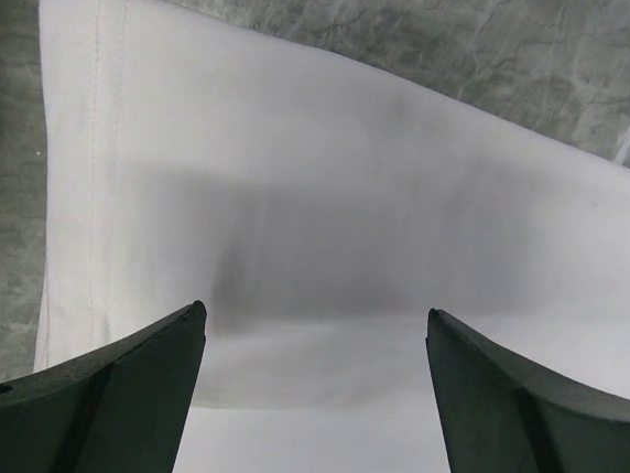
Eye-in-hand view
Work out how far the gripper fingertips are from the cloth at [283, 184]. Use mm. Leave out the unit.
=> 47
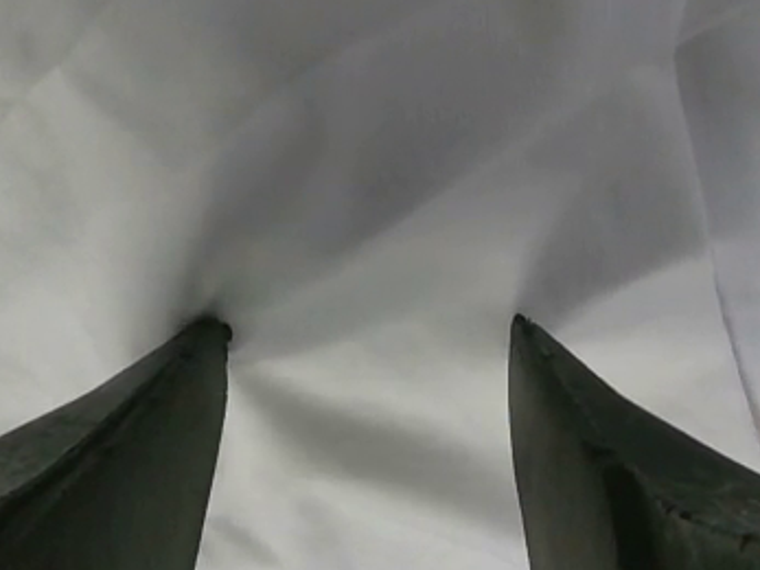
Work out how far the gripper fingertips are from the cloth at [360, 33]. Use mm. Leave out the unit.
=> 54
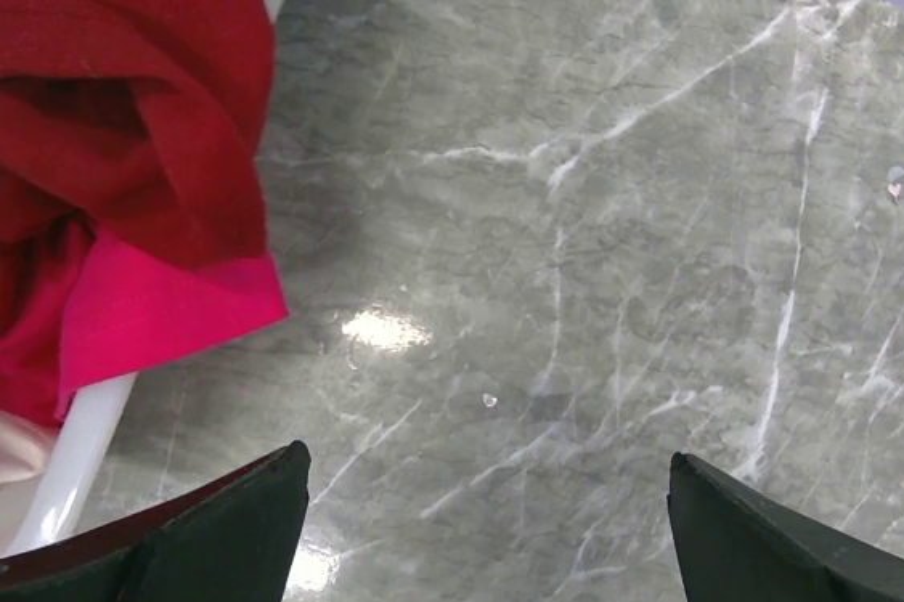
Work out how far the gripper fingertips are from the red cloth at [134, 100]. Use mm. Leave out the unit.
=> 124
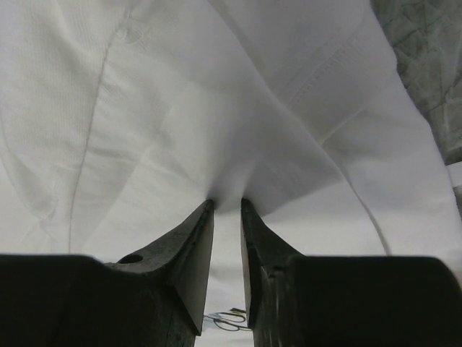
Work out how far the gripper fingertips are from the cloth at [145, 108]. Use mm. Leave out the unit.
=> 64
